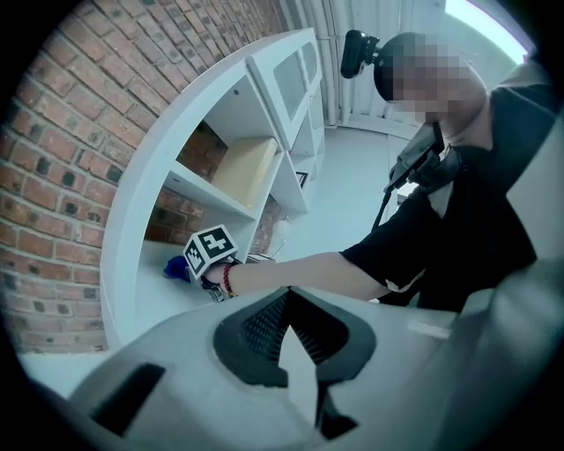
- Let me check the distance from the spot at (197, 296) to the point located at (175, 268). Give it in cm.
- The vector from the spot at (197, 296) to the point located at (175, 268) has a length of 9.6 cm.
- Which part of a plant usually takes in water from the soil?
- The roots
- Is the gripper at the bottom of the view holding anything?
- No object can be clearly seen held in its jaws.
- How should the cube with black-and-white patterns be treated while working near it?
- Avoid bumping, covering or scratching its patterned faces.
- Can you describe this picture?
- A person in a dark top with a device on their head reaches an arm toward a white shelving unit beside a brick wall.
